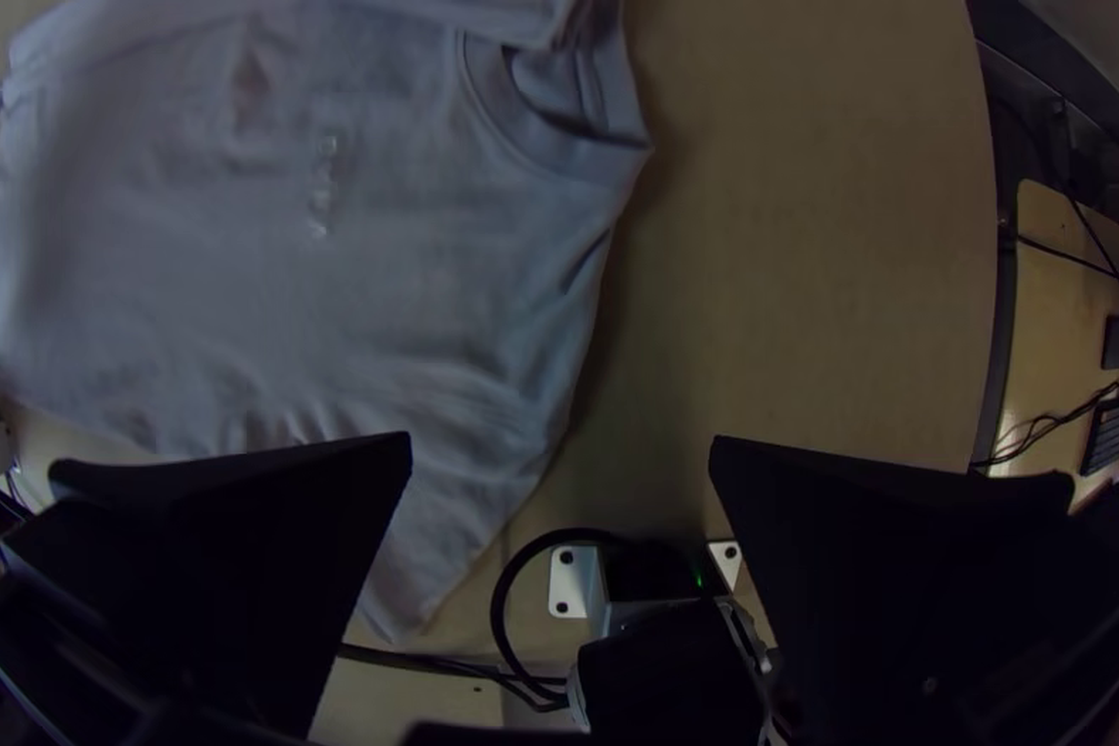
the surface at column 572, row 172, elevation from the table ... 1.5 centimeters
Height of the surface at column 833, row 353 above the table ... 0.0 centimeters
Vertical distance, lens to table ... 24.4 centimeters
